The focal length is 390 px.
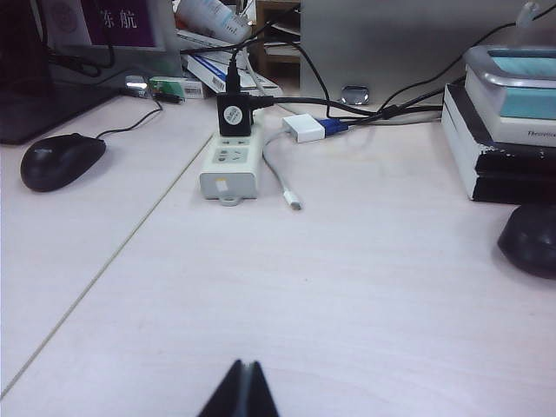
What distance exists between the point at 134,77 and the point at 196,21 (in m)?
0.079

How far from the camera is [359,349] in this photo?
0.165m

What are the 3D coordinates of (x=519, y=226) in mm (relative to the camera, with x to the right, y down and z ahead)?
(120, 9, 202)

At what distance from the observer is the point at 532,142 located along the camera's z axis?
24.1 cm

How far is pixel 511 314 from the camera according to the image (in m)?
0.179

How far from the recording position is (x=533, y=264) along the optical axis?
193 millimetres

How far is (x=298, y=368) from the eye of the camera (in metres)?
0.158

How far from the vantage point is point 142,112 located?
360 millimetres

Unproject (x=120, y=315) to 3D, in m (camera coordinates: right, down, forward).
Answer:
(-0.074, 0.048, 0.178)

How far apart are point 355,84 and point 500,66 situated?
4.65 inches

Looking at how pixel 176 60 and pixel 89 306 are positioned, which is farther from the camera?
pixel 176 60

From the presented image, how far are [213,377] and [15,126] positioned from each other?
0.279 metres

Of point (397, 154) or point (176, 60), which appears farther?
point (176, 60)

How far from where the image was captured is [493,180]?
0.787 feet

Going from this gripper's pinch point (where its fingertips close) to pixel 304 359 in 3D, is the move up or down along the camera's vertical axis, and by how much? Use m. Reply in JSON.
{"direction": "down", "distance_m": 0.023}

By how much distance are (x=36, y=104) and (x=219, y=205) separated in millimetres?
223

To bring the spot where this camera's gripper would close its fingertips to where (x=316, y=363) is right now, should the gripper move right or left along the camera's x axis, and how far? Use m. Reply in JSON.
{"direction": "right", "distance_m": 0.022}

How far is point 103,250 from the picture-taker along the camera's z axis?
21.2 centimetres

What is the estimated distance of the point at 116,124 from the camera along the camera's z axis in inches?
13.30

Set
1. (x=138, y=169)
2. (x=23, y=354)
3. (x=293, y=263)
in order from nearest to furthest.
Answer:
(x=23, y=354) < (x=293, y=263) < (x=138, y=169)

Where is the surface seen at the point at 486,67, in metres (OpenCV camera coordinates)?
(0.131, -0.093, 0.258)

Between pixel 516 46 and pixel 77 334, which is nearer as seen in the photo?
pixel 77 334

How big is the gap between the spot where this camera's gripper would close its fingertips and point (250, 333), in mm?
78

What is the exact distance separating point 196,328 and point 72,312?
0.059 metres

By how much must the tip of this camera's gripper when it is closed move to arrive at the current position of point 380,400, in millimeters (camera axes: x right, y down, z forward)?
(45, 33, 53)

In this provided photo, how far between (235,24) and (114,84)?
13.3 cm

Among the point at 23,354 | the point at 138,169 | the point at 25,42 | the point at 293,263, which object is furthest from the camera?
the point at 25,42
